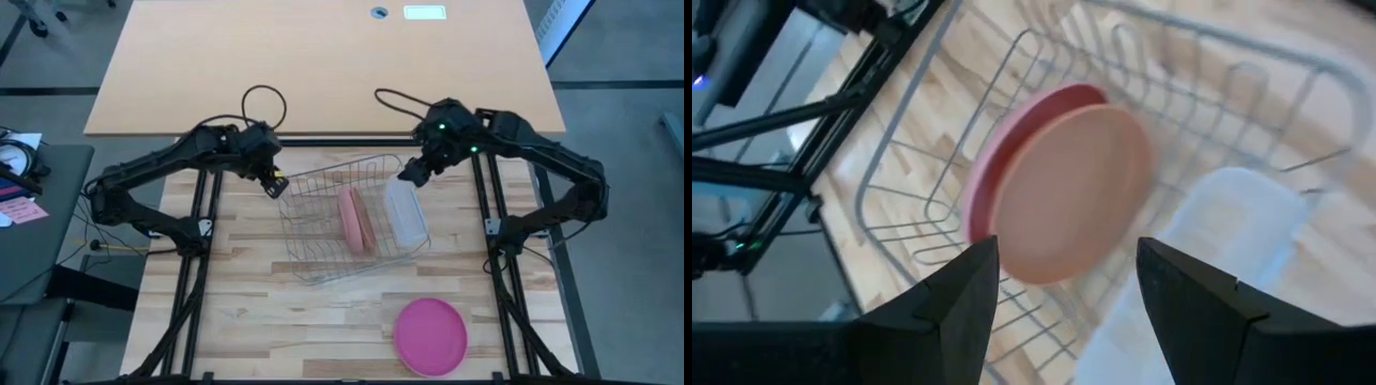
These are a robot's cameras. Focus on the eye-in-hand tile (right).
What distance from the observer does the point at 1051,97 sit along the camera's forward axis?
0.856 ft

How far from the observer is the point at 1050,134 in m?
0.266

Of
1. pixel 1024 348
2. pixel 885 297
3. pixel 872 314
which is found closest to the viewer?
pixel 872 314

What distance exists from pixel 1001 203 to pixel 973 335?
19.2 cm

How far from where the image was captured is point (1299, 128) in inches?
12.74

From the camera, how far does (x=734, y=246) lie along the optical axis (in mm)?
736

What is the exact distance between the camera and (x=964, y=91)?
1.777 feet

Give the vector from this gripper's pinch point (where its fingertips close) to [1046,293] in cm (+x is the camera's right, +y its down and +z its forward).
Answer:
(0.1, 10.2, 31.6)

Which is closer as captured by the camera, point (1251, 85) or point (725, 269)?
point (1251, 85)

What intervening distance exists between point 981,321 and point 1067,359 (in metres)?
0.359

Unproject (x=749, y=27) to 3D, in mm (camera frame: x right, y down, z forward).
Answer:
(-620, -360, 736)

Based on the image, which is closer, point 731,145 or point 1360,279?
point 1360,279

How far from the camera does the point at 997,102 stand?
1.667ft

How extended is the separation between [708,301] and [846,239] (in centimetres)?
290.2

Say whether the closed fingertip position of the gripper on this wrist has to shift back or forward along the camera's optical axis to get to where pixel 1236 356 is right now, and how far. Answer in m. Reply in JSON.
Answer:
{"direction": "back", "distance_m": 0.047}

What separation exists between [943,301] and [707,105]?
3.456ft

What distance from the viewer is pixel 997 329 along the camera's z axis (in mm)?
449

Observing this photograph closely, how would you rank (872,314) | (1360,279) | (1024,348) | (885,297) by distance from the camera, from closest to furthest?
1. (872,314)
2. (1360,279)
3. (1024,348)
4. (885,297)

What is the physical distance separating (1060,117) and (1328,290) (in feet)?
0.908

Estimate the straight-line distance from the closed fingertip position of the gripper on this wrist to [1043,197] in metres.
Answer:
0.182

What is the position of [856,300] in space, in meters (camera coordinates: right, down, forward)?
(-0.317, 0.185, 0.600)

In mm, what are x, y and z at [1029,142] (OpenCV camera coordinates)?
(-6, -40, 260)

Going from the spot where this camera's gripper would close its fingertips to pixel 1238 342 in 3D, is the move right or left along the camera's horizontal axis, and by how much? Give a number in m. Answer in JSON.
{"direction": "right", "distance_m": 0.025}

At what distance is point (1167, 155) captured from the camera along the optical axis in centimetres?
38.2

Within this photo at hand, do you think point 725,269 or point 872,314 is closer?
point 872,314

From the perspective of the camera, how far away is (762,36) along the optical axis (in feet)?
2.484

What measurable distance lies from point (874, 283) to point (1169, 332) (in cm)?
59.5
